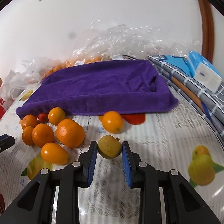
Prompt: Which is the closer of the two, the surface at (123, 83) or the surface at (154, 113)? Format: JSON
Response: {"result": "surface at (154, 113)"}

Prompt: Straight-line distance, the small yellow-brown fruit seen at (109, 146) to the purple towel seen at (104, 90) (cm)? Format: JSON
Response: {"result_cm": 17.0}

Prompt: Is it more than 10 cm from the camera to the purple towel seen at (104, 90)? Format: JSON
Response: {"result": true}

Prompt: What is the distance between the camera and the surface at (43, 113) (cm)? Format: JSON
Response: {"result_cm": 19.7}

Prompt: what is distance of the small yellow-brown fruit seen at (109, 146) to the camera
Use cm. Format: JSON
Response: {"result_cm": 10.3}

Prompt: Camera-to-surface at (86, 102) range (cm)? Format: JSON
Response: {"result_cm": 18.2}

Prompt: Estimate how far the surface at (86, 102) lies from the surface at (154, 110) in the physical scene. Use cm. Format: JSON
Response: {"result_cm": 11.9}

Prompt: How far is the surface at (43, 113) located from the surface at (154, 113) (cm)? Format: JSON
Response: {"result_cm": 22.6}

